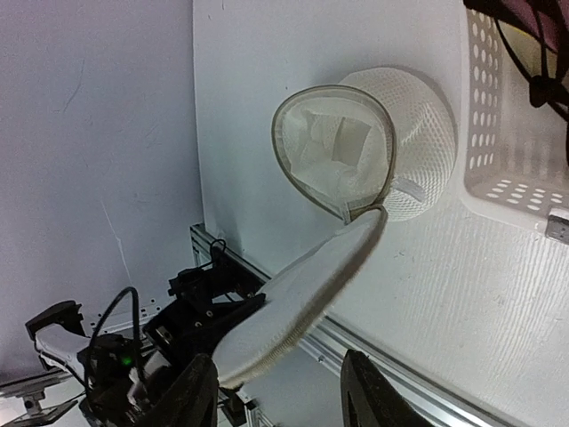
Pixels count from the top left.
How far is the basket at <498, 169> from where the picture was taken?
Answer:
20.6 cm.
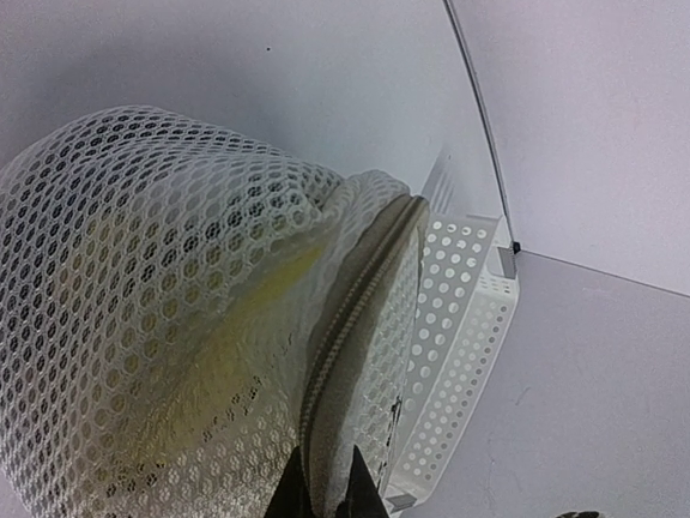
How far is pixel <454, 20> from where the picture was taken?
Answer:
40.6 cm.
